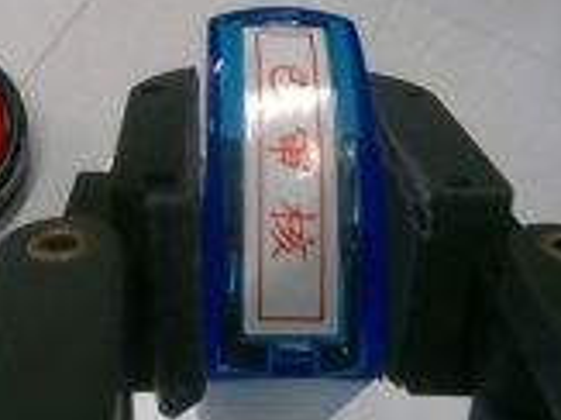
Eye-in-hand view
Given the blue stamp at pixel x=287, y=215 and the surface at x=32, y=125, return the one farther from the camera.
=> The surface at x=32, y=125
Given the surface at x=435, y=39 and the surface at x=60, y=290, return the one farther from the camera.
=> The surface at x=435, y=39
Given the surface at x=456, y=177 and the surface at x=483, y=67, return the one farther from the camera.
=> The surface at x=483, y=67
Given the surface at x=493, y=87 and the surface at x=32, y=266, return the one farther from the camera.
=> The surface at x=493, y=87
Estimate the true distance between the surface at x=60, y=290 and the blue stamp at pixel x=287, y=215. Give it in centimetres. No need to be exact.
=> 3 cm
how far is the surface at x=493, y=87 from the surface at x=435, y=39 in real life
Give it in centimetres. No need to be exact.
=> 3 cm
